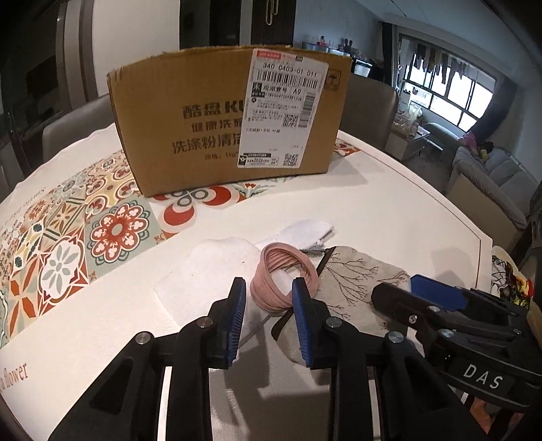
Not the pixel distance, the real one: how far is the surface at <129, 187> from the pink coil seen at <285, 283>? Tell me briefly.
roughly 23.0 cm

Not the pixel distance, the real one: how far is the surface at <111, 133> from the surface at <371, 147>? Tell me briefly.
roughly 60.7 cm

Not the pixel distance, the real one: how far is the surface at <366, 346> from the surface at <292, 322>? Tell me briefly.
roughly 6.4 cm

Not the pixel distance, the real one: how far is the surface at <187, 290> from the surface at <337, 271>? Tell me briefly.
roughly 11.4 cm

